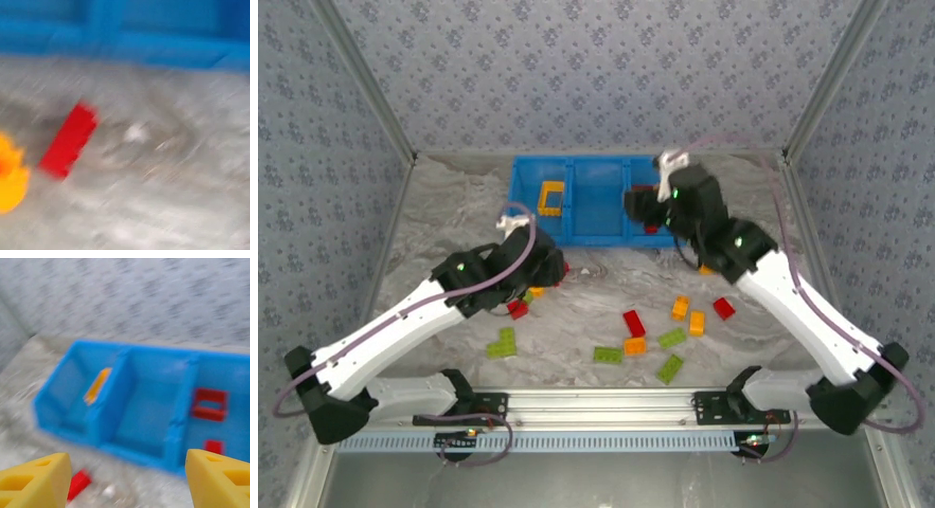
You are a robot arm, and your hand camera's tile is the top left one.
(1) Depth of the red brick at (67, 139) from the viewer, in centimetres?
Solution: Somewhere near 30.0 cm.
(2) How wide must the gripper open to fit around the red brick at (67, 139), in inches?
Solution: My estimate is 1.0 in.
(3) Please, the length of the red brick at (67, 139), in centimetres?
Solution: I'd put the red brick at (67, 139) at 6.5 cm.
